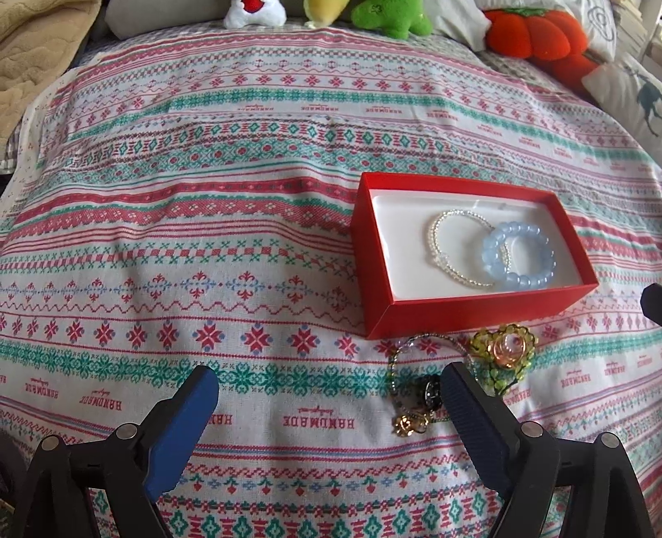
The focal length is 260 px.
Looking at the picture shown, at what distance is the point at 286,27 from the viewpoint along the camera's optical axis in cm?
39.7

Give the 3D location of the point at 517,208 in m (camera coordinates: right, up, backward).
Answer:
(0.155, 0.058, -0.213)

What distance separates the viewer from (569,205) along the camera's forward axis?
27.5cm

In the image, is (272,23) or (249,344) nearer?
(249,344)

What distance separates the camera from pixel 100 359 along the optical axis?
157 mm

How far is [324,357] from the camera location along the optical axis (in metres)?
0.174

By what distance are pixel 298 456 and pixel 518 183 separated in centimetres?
32.9

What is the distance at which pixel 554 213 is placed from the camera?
208 mm

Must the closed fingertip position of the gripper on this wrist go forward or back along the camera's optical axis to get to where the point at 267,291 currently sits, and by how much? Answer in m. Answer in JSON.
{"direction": "forward", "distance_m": 0.053}

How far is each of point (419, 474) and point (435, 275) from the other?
0.407 feet

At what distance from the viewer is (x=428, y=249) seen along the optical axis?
0.192 metres

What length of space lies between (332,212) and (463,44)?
2.317 ft

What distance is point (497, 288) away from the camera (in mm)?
180

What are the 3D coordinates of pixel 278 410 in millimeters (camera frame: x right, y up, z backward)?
(-31, -77, -162)

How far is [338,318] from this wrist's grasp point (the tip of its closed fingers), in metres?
0.065

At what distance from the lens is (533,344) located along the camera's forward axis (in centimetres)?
17.7

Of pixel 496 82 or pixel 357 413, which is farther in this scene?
pixel 496 82

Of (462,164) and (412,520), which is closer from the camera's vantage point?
(412,520)

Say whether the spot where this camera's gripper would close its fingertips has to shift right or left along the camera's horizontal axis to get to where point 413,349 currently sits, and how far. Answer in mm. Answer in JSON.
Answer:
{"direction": "right", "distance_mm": 55}

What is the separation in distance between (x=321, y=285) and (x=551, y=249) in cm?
18.4

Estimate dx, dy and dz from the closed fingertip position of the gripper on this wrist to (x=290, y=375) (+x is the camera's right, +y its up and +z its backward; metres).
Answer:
(-0.024, -0.022, -0.039)

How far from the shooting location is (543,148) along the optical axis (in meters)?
0.322

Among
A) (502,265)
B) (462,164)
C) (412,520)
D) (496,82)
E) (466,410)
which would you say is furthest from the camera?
(496,82)

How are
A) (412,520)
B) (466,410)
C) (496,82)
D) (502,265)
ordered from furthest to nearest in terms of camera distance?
(496,82) > (502,265) > (412,520) > (466,410)

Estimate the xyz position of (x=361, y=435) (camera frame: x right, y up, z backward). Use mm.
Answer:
(18, -93, -161)

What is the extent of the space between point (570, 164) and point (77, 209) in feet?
1.993

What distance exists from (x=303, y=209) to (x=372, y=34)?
1.597ft
